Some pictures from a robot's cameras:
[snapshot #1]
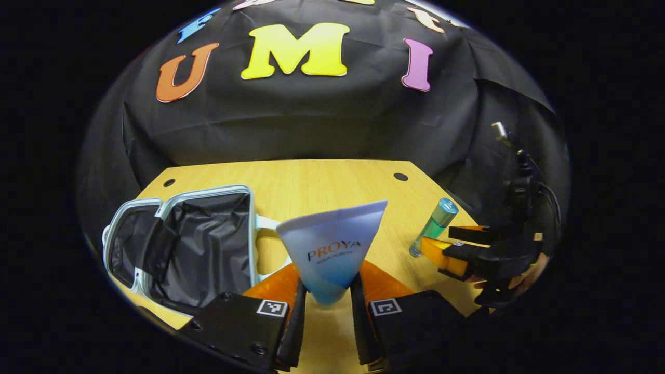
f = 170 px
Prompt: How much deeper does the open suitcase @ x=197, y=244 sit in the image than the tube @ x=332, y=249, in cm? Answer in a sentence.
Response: My estimate is 15.1 centimeters.

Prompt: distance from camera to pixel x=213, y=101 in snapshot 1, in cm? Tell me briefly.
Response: Maybe 38.0 centimeters.

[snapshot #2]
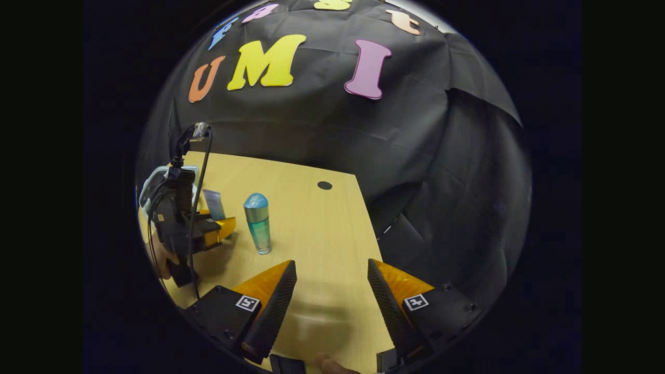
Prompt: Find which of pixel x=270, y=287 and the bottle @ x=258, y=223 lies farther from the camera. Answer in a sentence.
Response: My answer is the bottle @ x=258, y=223.

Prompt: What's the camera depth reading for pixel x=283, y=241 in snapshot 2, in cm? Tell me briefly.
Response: Somewhere near 34.6 centimeters.

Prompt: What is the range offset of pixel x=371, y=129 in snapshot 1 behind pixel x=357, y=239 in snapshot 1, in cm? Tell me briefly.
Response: About 47.8 centimeters.

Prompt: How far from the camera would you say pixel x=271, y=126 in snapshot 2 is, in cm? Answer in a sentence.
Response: It's about 62.8 centimeters away.

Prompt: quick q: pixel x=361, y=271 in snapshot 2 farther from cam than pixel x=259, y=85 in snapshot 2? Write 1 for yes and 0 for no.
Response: 0

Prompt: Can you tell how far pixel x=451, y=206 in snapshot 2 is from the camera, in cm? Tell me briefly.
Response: Approximately 68.8 centimeters.

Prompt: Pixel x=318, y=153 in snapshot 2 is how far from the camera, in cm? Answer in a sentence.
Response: That's 71.6 centimeters.

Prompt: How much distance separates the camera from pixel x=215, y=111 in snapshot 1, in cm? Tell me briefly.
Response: Depth: 40.7 centimeters.

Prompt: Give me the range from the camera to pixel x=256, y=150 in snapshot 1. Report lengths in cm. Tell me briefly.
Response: 53.4 centimeters or so.

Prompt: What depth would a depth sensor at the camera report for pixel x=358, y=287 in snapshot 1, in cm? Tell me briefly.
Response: 9.0 centimeters or so.

